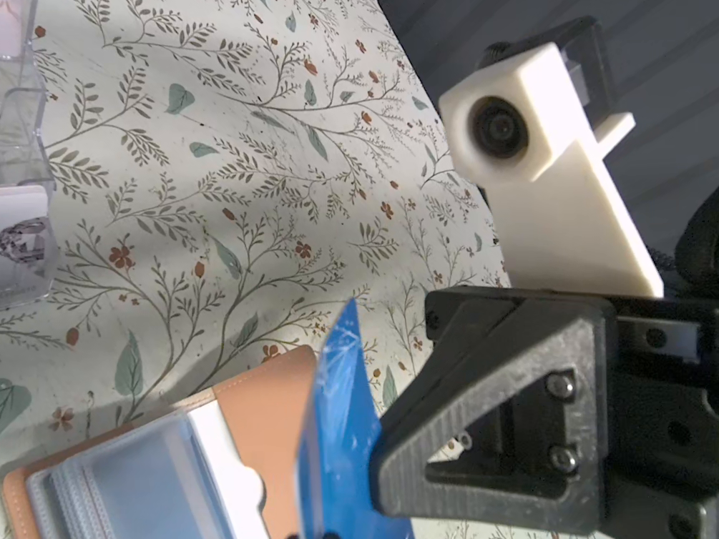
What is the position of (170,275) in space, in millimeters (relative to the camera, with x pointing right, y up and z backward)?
(-113, -4, -274)

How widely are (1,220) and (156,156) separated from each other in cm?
12.9

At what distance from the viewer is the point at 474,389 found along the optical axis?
0.14 meters

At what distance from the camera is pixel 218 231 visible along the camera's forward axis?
31.3 cm

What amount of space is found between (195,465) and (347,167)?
295 millimetres

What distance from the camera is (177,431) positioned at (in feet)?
0.72

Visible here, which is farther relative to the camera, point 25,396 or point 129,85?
point 129,85

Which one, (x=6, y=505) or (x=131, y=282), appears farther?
(x=131, y=282)

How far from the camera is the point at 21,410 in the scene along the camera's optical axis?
7.70 inches

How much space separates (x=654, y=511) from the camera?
14.6cm

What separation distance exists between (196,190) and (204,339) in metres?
0.10

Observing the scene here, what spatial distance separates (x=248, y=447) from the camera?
239mm

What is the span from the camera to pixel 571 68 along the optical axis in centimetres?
14.9

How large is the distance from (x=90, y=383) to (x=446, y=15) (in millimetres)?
628

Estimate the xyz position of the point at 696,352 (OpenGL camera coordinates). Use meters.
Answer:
(0.095, -0.022, -0.148)

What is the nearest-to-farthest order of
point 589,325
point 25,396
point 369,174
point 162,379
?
1. point 589,325
2. point 25,396
3. point 162,379
4. point 369,174

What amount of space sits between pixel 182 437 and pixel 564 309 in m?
0.17

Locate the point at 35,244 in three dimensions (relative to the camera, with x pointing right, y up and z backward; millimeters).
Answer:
(-144, 10, -200)

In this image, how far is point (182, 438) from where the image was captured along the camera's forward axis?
0.22 metres

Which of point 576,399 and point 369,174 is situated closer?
point 576,399

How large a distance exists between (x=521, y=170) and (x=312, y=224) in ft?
0.80

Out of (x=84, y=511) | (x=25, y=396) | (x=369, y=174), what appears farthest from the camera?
(x=369, y=174)

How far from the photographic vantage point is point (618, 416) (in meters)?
0.16
